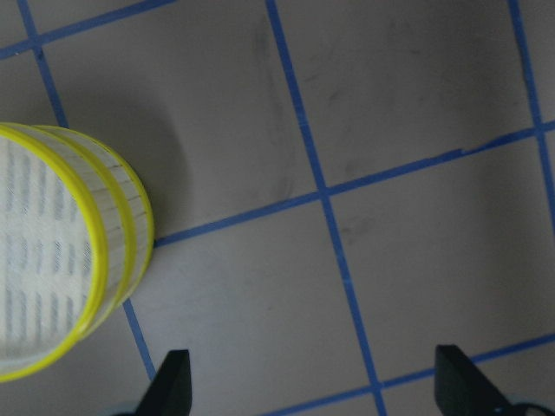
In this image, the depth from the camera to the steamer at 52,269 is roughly 0.344 m.
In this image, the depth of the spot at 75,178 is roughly 0.308 m.
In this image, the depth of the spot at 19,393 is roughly 0.464 m.
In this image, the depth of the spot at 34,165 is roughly 0.335 m.
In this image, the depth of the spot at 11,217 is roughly 0.340 m.
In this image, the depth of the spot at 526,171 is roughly 0.429 m.
